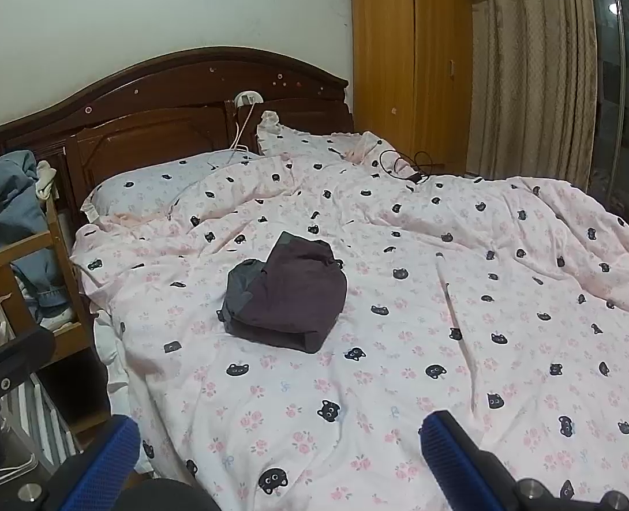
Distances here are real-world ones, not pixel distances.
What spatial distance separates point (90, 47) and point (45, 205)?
711 millimetres

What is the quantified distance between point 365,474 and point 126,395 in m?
0.398

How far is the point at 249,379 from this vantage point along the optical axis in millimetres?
436

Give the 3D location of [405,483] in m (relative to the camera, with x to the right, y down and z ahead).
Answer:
(0.102, 0.231, 0.305)

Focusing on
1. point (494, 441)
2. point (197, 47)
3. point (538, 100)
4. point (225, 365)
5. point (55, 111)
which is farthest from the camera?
point (538, 100)

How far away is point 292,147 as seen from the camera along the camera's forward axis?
1428 mm

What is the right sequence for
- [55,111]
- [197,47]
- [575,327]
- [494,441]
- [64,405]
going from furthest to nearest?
[197,47] → [55,111] → [64,405] → [575,327] → [494,441]

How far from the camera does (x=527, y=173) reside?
1.830m

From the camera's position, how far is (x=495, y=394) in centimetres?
42.6

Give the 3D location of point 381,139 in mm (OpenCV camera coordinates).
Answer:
(295, -508, 1469)

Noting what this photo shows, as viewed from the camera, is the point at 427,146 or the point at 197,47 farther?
the point at 427,146

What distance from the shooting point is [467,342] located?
1.754ft

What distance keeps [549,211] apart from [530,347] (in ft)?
1.664

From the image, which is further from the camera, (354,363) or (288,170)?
(288,170)

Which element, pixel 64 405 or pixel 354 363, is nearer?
pixel 354 363

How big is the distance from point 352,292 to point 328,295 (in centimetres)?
11.2

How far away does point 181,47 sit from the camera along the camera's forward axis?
4.069ft

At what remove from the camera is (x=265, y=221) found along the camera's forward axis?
93.4cm

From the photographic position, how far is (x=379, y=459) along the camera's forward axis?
33.4 centimetres

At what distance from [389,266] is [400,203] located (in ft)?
0.980

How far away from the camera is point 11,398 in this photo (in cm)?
41.1

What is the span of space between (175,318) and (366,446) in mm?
364

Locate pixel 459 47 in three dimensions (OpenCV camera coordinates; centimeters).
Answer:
(88.4, -127.7, 173.5)
